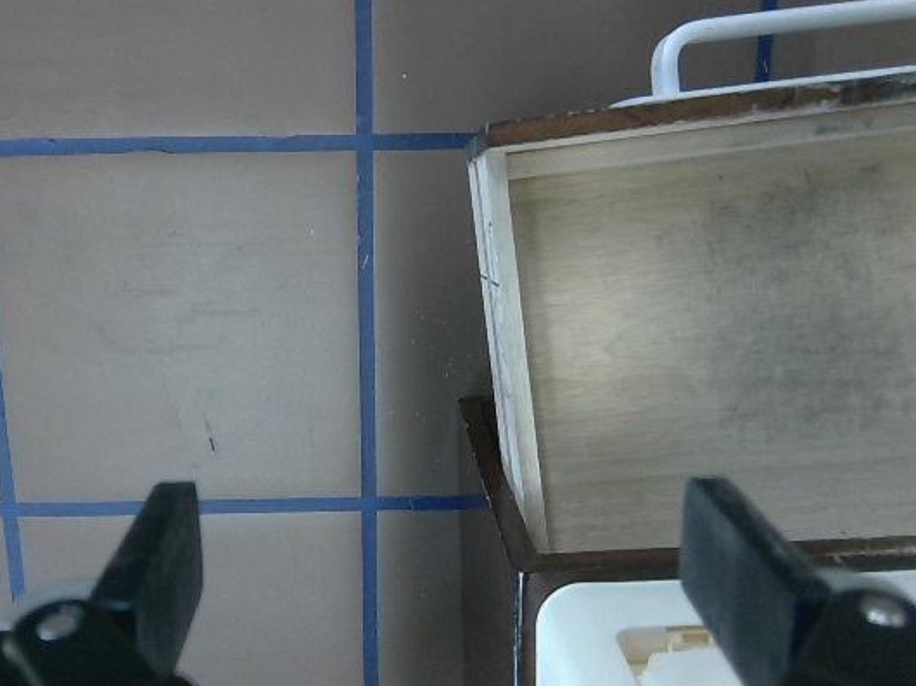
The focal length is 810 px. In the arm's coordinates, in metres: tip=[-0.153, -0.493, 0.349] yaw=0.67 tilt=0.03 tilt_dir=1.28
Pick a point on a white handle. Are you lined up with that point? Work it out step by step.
White handle: at (885, 9)
Going straight down, the gripper lands at: (400, 248)
Gap right in the picture ≈ 0.206 m
Gap up in the picture ≈ 0.119 m
Picture right, in the arm's axes = (cos(yaw), sin(yaw)) = (cos(0.67), sin(0.67)) = (0.784, 0.621)
Picture up, in the arm's axes = (-sin(yaw), cos(yaw)) = (-0.621, 0.784)
Move = gap right × picture right + gap up × picture up = 0.206 × (0.784, 0.621) + 0.119 × (-0.621, 0.784) = (0.088, 0.221) m
New position = tip + move = (-0.153, -0.493) + (0.088, 0.221) = (-0.065, -0.272) m
Distance to move = √(0.088² + 0.221²) = 0.238 m
Lined up (within 0.02 m)? 0.238 ≥ 0.02, so no
